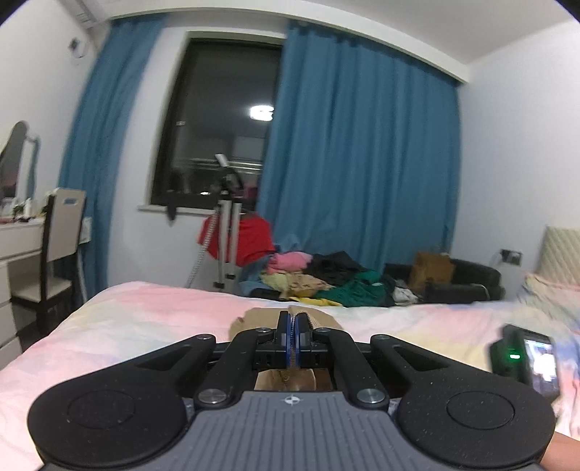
(1) What's the z-distance of the point at x=399, y=103 from the camera (meters)?
Solution: About 1.79m
(2) What's the z-distance of the point at x=194, y=46 from the camera (meters)?
Solution: About 1.66m
(3) What's the z-distance of the point at x=321, y=277 from the camera (meters)?
Solution: About 1.55m
(4) What's the z-distance of the point at x=209, y=280 from the camera (meters)?
Solution: About 1.78m
(5) What's the z-distance of the point at x=472, y=269 from the camera (meters)?
Solution: About 1.66m
(6) What's the z-distance of the point at x=360, y=244 from the camera (meters)?
Solution: About 1.95m
